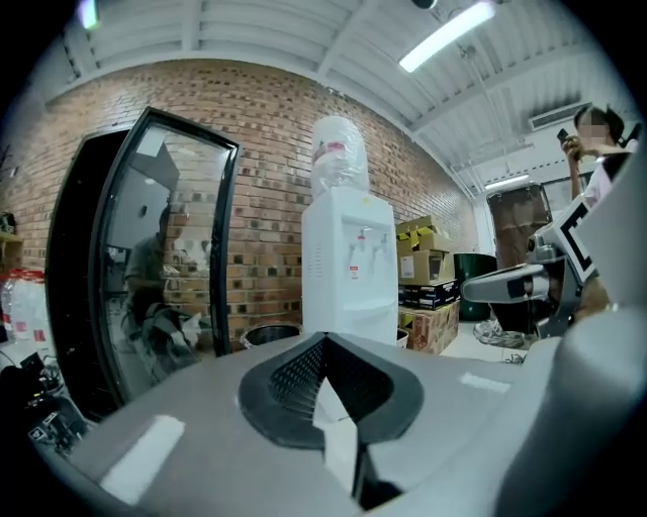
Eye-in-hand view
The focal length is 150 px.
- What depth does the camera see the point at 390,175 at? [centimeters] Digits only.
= 132.3
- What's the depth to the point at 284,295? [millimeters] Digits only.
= 757
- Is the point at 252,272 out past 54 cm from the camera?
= yes
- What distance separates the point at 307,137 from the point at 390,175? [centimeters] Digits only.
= 87.4
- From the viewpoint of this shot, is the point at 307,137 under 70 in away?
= yes
